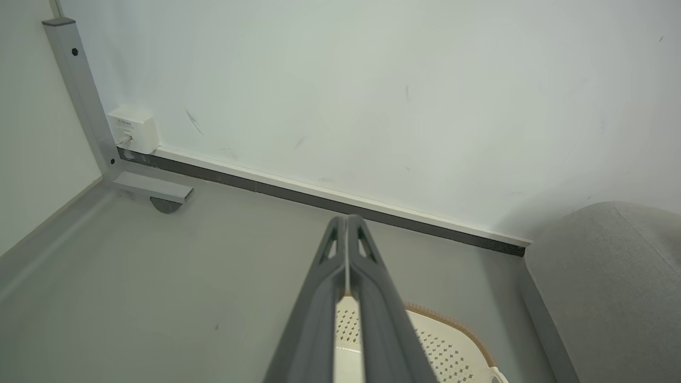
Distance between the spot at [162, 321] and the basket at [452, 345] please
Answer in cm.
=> roughly 50.9 cm
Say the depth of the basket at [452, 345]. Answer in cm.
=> roughly 42.7 cm
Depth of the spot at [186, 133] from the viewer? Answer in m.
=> roughly 0.655 m
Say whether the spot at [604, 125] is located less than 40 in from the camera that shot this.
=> yes
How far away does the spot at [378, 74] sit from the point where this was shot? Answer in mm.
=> roughly 525 mm
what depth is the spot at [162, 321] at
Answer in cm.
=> roughly 45.9 cm
